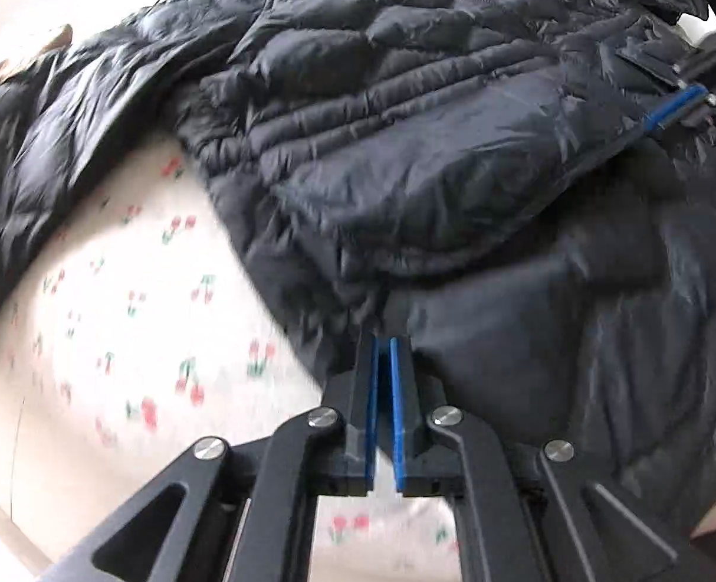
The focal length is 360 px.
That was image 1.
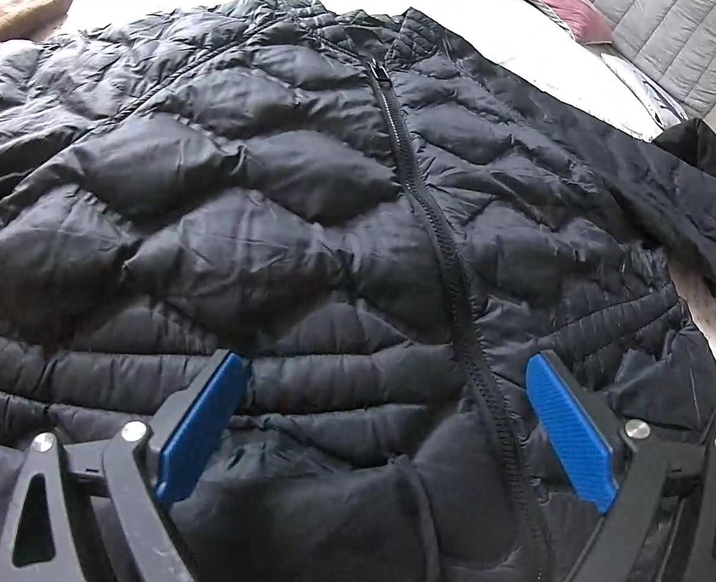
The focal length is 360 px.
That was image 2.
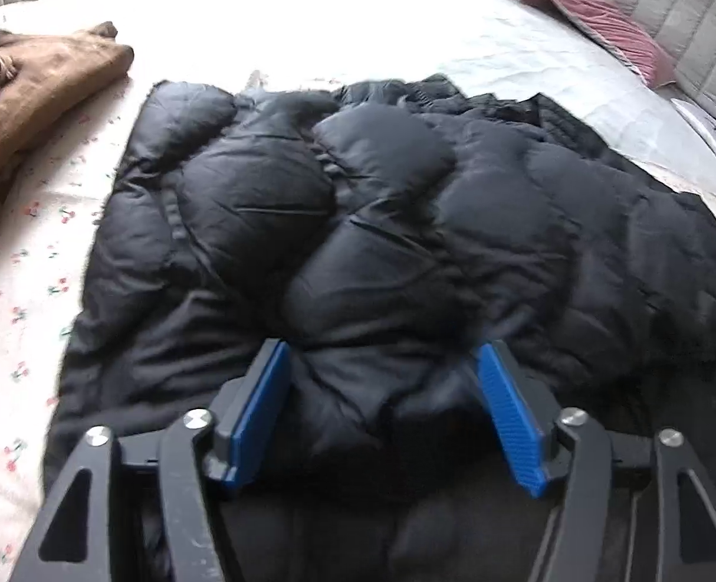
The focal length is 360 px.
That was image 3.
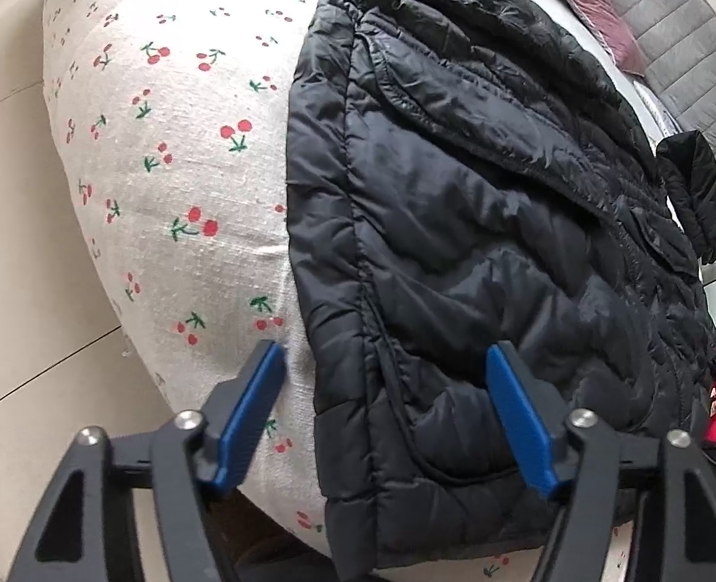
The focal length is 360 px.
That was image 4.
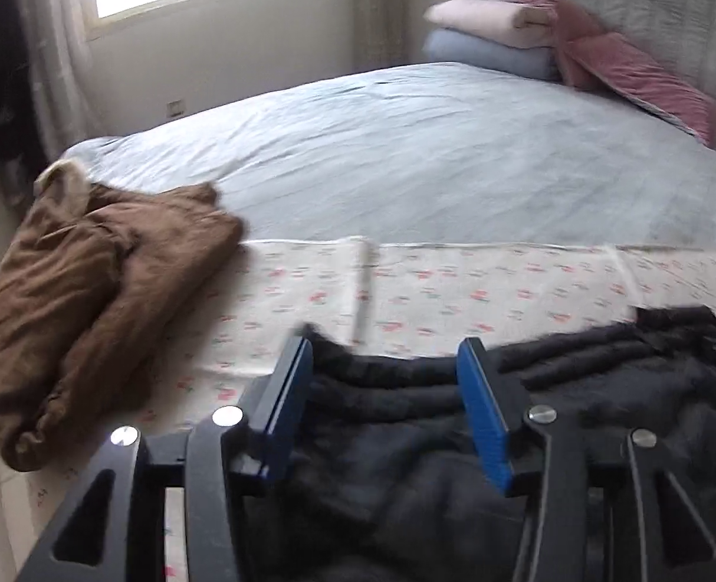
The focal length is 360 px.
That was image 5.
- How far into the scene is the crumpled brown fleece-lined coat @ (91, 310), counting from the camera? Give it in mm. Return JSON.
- {"result_mm": 240}
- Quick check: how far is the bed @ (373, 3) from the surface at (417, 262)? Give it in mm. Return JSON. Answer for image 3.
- {"result_mm": 571}
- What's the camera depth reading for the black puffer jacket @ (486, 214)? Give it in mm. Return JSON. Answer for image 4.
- {"result_mm": 147}
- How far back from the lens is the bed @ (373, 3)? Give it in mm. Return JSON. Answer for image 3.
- {"result_mm": 464}
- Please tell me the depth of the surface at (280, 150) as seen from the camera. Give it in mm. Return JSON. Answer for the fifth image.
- {"result_mm": 594}
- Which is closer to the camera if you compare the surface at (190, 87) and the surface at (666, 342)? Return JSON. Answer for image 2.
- {"result": "surface at (190, 87)"}
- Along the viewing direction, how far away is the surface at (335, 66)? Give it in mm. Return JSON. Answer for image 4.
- {"result_mm": 149}
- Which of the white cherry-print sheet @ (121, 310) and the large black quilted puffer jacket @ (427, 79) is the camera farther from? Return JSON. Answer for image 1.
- {"result": "large black quilted puffer jacket"}
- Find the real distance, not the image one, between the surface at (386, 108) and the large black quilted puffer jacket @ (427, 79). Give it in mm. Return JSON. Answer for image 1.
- {"result_mm": 35}
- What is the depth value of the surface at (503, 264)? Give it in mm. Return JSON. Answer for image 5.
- {"result_mm": 346}
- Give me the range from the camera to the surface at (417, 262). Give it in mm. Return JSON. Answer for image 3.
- {"result_mm": 134}
